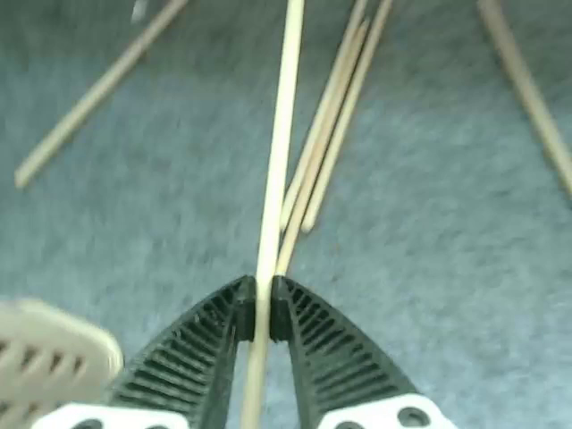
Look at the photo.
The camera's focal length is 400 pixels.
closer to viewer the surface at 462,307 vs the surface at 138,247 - The surface at 462,307.
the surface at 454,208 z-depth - 227mm.
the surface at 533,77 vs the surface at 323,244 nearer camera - The surface at 323,244.
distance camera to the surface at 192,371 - 90mm.
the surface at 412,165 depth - 242mm.
